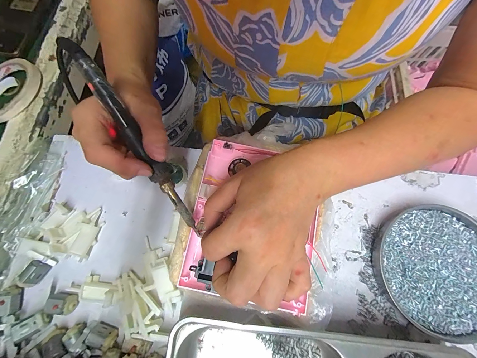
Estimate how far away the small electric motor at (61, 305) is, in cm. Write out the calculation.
Opposite edges: (45, 303), (78, 304)
Actual span parallel to the image plane ≈ 3.7 cm
Span in pixels = sqrt((78 - 45)^2 + (304 - 303)^2) = 33 px
Focal length ≈ 210 px
Depth = focal length * actual span / span in pixels = 210 * 3.7 / 33 = 23.5 cm
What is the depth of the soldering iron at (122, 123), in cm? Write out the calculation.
Opposite edges: (56, 53), (200, 234)
Actual span parallel to the image plane ≈ 20.8 cm
Span in pixels = sqrt((200 - 56)^2 + (234 - 53)^2) = 231 px
Depth = focal length * actual span / span in pixels = 210 * 20.8 / 231 = 18.9 cm
